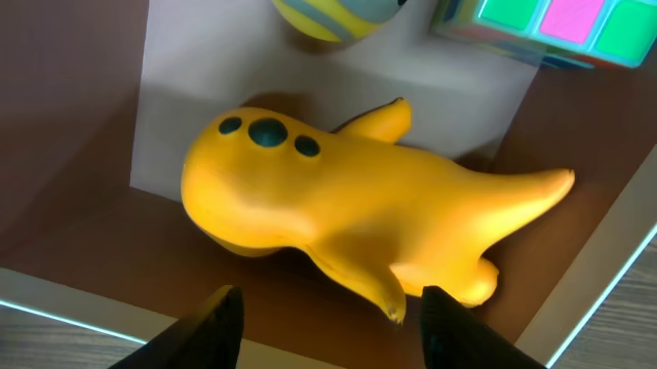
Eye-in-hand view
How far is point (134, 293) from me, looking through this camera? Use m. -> 0.122 m
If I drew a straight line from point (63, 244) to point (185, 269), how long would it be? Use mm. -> 47 mm
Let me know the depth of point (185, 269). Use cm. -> 14.3 cm
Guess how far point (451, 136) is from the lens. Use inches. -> 6.7 in
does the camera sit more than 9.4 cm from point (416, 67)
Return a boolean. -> true
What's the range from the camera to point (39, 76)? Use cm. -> 11.4 cm
